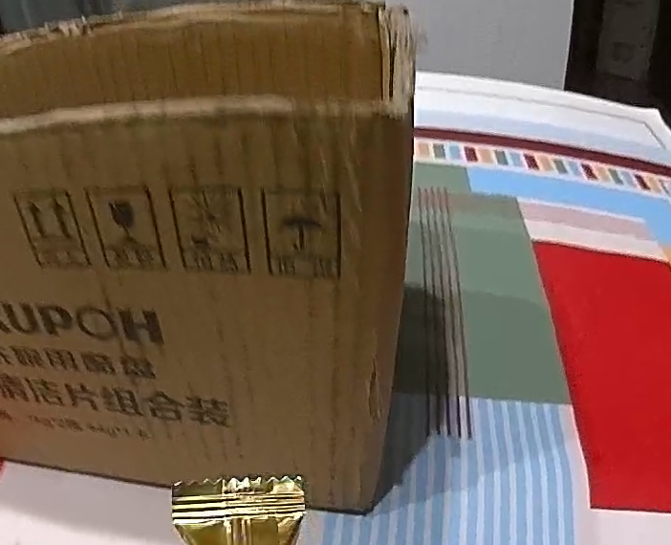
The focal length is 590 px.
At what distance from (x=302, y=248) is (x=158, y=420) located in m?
0.09

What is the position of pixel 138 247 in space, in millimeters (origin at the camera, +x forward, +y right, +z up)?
(139, -48, 7)

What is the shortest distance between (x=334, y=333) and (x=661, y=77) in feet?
11.48

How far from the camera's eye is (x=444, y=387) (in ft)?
0.86

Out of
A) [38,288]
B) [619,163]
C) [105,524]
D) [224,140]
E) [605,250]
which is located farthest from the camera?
[619,163]

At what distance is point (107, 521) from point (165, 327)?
0.337ft

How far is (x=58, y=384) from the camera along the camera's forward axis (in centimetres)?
17.7

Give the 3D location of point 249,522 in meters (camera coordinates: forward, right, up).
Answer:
(0.113, -0.017, -0.051)

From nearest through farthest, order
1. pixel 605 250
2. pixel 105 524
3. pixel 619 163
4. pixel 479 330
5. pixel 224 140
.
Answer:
pixel 224 140, pixel 105 524, pixel 479 330, pixel 605 250, pixel 619 163

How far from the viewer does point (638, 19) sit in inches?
111.25

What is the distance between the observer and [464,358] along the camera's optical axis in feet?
0.90

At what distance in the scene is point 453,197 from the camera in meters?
0.40

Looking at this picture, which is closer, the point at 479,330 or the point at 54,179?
the point at 54,179

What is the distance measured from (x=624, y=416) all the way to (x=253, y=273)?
0.654ft

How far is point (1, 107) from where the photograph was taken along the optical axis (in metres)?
0.27

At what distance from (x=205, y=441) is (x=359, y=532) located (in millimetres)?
68

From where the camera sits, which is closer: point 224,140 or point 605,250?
point 224,140

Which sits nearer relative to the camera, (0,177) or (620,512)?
(0,177)

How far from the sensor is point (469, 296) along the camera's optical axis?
1.025ft

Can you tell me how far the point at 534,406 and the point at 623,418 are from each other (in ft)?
0.15

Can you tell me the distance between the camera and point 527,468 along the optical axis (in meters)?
0.23

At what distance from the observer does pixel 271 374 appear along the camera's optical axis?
16.1 cm

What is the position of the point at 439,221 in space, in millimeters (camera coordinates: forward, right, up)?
(371, 66, 34)
